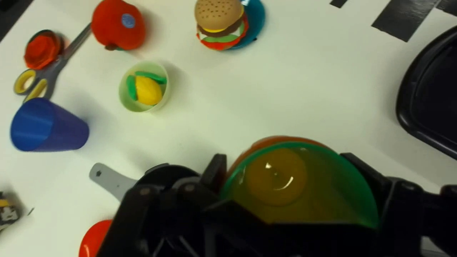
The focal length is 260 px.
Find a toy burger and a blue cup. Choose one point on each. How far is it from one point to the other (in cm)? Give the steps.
Toy burger: pixel (221, 18), depth ≈ 34.0 cm
Blue cup: pixel (34, 130), depth ≈ 41.0 cm
Offset across the image ≈ 33.0 cm
Depth offset = 41.0 − 34.0 = 7.0 cm
Total distance = √(offset across the image² + depth offset²) = √(33.0² + 7.0²) = 33.7 cm
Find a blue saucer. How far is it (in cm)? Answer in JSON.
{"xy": [254, 20], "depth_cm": 39.2}
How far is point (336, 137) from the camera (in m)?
0.331
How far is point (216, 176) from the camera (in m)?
0.126
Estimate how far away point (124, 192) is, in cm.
31.1
